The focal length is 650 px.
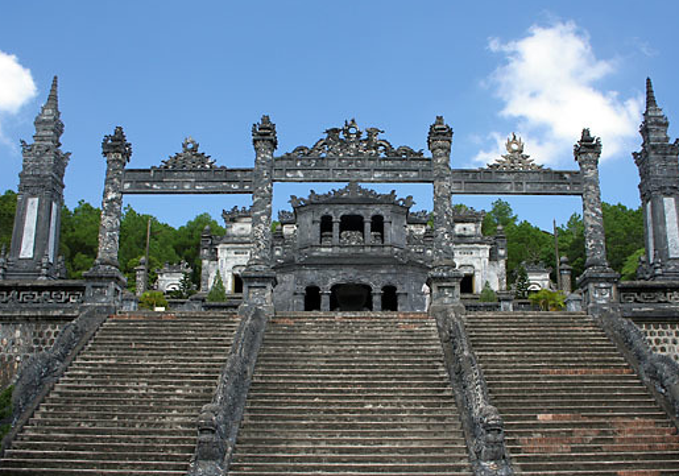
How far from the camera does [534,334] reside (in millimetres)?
15551

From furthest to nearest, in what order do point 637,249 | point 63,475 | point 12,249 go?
1. point 637,249
2. point 12,249
3. point 63,475

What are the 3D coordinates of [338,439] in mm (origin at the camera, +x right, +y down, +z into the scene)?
(-22, 3540, 11250)

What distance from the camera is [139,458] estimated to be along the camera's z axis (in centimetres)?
1083

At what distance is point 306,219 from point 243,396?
72.7ft

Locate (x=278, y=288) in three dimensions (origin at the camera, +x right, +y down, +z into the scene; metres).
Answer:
(-3.00, 2.49, 32.06)

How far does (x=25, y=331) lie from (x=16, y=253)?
18.5 ft

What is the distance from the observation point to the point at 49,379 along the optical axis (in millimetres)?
13030

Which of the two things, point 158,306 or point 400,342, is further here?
point 158,306

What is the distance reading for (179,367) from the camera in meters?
13.8

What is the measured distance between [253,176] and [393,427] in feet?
37.2

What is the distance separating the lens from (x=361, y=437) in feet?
37.4

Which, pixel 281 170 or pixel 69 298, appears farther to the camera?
pixel 281 170

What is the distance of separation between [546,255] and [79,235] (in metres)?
41.0

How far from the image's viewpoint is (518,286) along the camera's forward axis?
37938 millimetres

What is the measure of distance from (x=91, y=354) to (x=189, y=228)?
178 ft

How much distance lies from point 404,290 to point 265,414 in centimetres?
1967

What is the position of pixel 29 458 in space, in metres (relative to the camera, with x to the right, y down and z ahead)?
(-5.23, 3.72, 10.91)

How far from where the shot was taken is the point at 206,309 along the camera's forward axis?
25.7 metres

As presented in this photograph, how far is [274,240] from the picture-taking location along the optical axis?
116 feet

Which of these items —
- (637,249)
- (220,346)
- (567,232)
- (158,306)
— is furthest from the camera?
(567,232)

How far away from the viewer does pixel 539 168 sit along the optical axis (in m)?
21.1

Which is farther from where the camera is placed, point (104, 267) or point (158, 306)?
point (158, 306)
